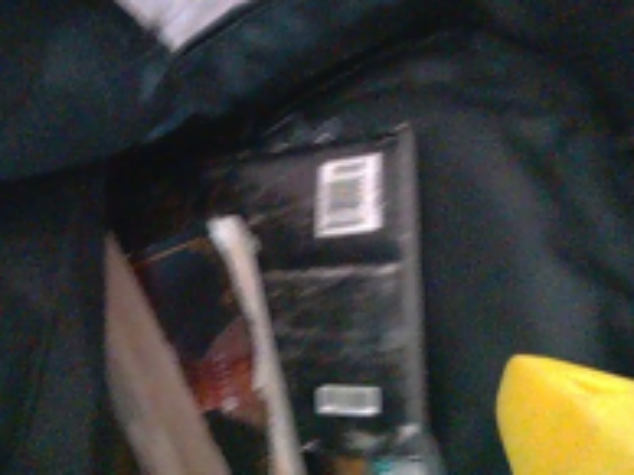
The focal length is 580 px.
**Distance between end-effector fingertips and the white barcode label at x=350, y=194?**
0.188 metres

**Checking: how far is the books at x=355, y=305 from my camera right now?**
0.252 metres

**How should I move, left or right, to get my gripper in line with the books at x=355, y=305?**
right

